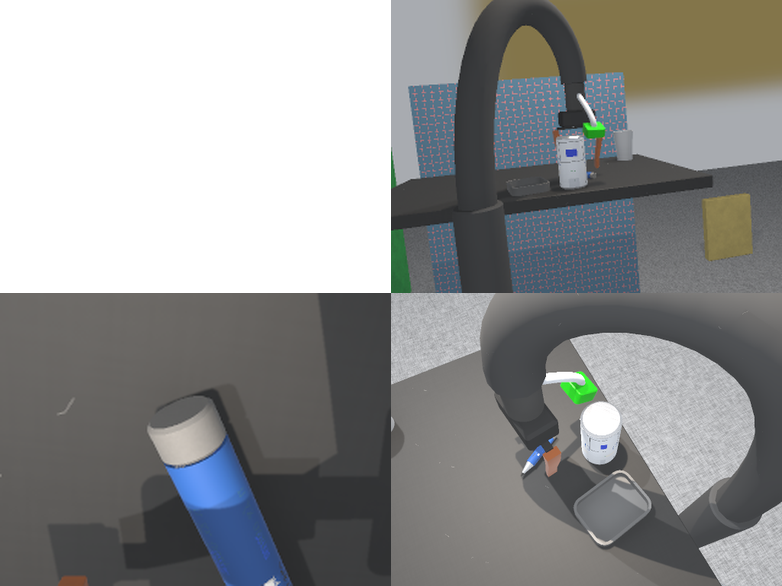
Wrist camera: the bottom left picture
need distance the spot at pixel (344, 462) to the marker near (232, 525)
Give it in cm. 3.5 cm.
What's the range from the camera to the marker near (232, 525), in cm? 12.3 cm.
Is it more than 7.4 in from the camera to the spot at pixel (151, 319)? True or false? False.
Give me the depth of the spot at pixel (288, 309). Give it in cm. 11.5 cm.
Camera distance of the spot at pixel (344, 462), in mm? 132 mm.
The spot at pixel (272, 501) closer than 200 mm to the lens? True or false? True.
